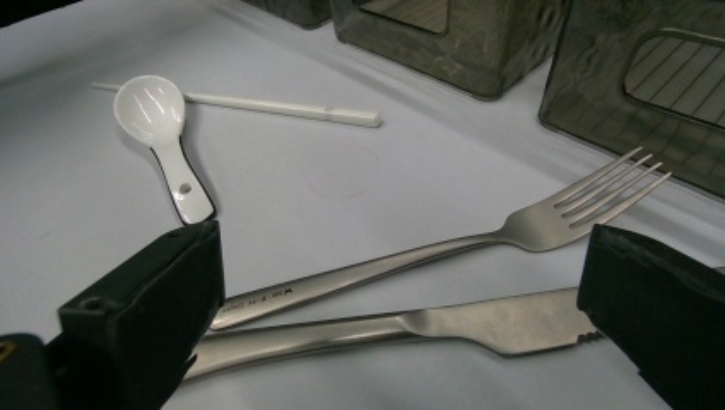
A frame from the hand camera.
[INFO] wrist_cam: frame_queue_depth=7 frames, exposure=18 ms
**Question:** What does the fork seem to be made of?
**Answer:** The fork seems to be made of metal.

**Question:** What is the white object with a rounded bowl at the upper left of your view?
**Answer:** It is a white spoon.

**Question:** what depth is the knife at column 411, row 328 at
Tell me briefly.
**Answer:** Depth: 5.4 in.

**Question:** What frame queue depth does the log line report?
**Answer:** The log line reports a frame queue depth of 7 frames.

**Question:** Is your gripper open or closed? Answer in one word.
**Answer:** Open

